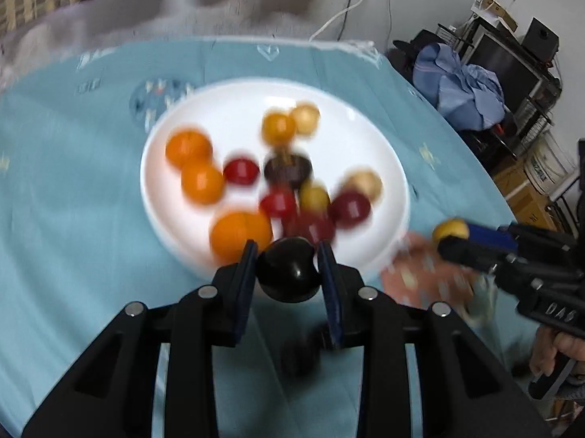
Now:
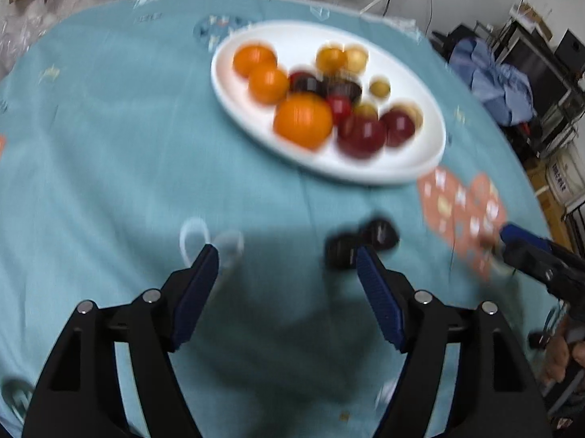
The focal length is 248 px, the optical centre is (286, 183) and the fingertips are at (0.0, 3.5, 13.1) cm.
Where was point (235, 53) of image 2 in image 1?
[166, 143]
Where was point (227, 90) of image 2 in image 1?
[159, 198]
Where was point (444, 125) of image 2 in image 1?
[406, 184]
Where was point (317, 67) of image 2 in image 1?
[261, 141]
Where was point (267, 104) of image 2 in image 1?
[205, 205]
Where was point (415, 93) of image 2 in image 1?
[373, 151]
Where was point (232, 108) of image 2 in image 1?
[160, 228]
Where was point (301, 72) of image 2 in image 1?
[238, 160]
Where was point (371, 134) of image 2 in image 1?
[317, 237]
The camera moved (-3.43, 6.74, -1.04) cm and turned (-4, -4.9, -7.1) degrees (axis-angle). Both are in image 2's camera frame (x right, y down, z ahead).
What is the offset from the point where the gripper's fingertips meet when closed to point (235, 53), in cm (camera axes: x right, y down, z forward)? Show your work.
Match in image 1: (166, 143)
Lens distortion: too large to triangulate
Depth ≈ 21.8 cm
Right of the camera ≈ -5.0 cm
Down from the camera ≈ -13.0 cm
Offset = (right, down, depth) - fingertips = (-5.0, -13.0, 21.8) - (0.0, 3.5, 13.1) = (-5.0, -16.5, 8.7) cm
Between the fingers? no
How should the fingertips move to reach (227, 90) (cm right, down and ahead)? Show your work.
Match in image 1: (159, 198)
Lens distortion: too large to triangulate
Depth ≈ 19.9 cm
Right of the camera ≈ -5.1 cm
Down from the camera ≈ -8.1 cm
Offset = (right, down, depth) - fingertips = (-5.1, -8.1, 19.9) - (0.0, 3.5, 13.1) = (-5.1, -11.6, 6.8) cm
Between the fingers? no
